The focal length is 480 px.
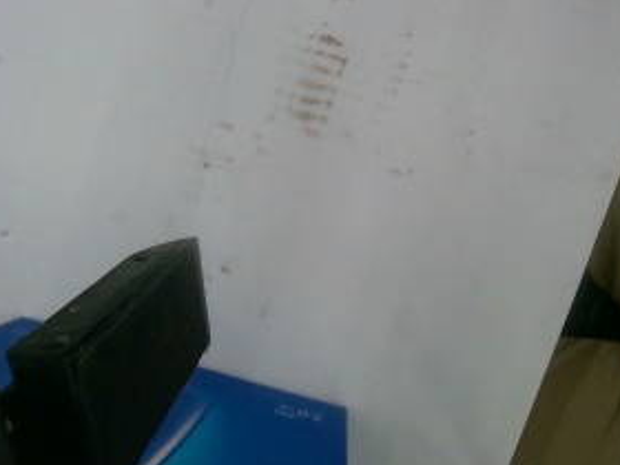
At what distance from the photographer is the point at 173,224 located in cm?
36.2

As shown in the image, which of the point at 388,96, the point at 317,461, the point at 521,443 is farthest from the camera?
the point at 521,443

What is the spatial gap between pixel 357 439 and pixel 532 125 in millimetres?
274

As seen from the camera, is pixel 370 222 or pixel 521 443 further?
pixel 521 443

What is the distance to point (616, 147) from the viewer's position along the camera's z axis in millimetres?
339

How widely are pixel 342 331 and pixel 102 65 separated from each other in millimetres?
255

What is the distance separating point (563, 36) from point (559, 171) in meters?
0.10

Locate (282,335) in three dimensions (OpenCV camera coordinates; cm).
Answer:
(-1.9, 7.7, 36.4)

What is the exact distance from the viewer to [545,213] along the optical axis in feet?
1.14

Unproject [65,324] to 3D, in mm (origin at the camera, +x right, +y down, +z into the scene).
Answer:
(-33, 13, 70)

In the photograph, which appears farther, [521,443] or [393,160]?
[521,443]

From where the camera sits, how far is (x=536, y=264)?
35.1 centimetres

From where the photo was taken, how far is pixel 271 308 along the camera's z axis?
363 millimetres

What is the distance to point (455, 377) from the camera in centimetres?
36.2

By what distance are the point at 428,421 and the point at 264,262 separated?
0.579 feet

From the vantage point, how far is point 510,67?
1.111ft

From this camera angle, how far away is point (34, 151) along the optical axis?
0.36 meters

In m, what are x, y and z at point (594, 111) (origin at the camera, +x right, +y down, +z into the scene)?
(0.215, -0.092, 0.338)

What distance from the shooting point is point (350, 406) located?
36.6 centimetres

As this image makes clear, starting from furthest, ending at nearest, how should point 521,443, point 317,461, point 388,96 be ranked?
point 521,443 > point 388,96 > point 317,461

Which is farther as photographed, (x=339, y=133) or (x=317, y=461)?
(x=339, y=133)

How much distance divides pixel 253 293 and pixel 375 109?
16.2cm

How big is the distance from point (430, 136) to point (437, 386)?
0.19m
